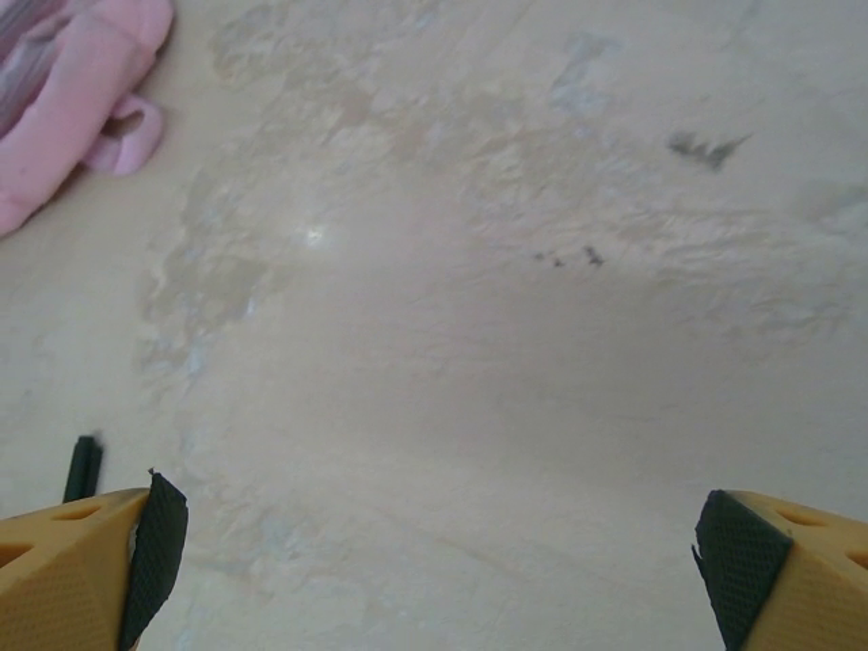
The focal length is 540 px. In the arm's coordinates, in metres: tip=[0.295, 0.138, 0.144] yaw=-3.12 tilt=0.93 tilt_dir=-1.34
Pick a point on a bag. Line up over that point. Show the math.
Bag: at (63, 115)
Going straight down, the gripper lands at: (528, 546)
Gap right in the picture ≈ -0.281 m
Gap up in the picture ≈ 0.261 m
Picture right, in the arm's axes = (cos(yaw), sin(yaw)) = (cos(-3.12), sin(-3.12)) = (-1.000, -0.022)
Picture up, in the arm's axes = (-sin(yaw), cos(yaw)) = (0.022, -1.000)
Move = gap right · picture right + gap up · picture up = -0.281 · (-1.000, -0.022) + 0.261 · (0.022, -1.000) = (0.287, -0.255) m
Target = tip + move = (0.295, 0.138) + (0.287, -0.255) = (0.582, -0.117) m
Distance to move = √(0.287² + (-0.255)²) = 0.384 m
Lined up before the move (within 0.02 m)? 0.384 ≥ 0.02, so no
